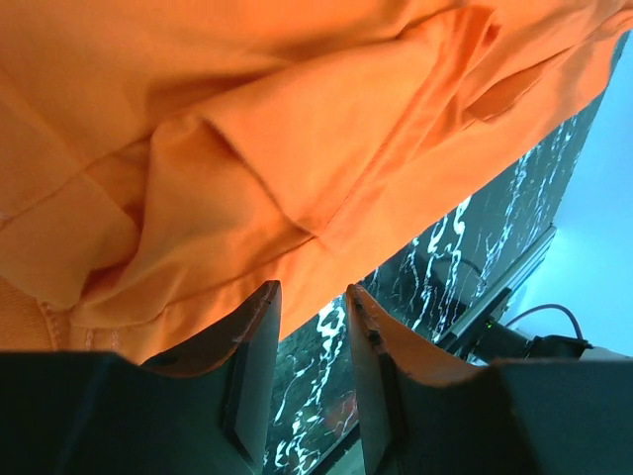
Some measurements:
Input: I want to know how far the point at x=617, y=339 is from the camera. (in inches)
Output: 28.6 inches
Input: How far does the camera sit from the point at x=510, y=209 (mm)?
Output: 460 millimeters
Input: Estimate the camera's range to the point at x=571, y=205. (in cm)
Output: 69.7 centimeters
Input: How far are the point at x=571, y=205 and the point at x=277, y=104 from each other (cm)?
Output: 74.4 centimeters
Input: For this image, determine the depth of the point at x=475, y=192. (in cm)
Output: 35.1 centimeters
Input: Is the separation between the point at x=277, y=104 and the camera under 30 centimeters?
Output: yes
